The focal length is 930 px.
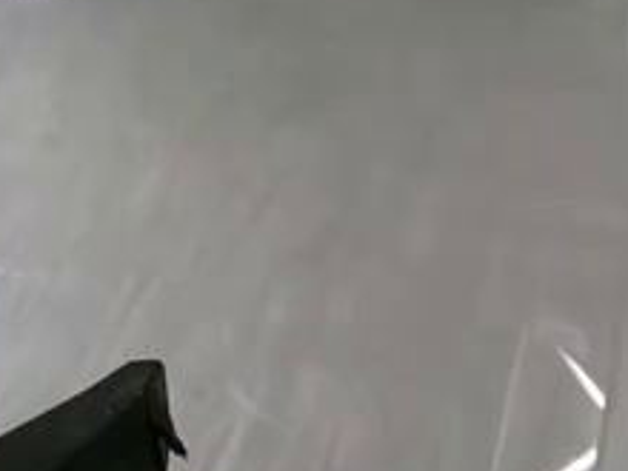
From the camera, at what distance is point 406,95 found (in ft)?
0.97

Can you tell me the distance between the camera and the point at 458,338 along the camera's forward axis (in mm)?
247

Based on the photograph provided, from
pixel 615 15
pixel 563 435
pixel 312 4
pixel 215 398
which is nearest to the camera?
pixel 563 435

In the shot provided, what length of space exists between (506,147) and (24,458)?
0.714ft

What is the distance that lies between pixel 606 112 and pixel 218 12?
14.0 centimetres

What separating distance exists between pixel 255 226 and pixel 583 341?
101mm

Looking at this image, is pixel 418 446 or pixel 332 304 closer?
pixel 418 446

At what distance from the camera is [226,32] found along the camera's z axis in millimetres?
324

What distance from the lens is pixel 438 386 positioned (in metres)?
0.24

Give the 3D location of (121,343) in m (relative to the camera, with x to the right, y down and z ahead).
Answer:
(-0.054, 0.031, 0.266)

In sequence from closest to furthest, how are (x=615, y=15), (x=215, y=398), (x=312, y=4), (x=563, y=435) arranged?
(x=563, y=435)
(x=215, y=398)
(x=615, y=15)
(x=312, y=4)

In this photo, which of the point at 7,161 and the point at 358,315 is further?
the point at 7,161

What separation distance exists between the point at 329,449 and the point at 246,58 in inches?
5.59

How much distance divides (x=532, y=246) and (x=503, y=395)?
0.05 meters

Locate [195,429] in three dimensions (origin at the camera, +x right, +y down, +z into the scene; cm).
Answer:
(-3.1, 5.2, 24.7)

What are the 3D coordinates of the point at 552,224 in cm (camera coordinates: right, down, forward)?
(6.8, -0.3, 26.0)

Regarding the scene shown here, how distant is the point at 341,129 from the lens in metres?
0.29

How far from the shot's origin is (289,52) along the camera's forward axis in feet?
1.03

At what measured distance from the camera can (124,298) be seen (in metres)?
0.27

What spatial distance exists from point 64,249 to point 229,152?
5.9 centimetres

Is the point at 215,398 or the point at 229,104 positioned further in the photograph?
the point at 229,104

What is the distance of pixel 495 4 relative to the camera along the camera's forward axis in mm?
309

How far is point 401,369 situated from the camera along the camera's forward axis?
0.805ft
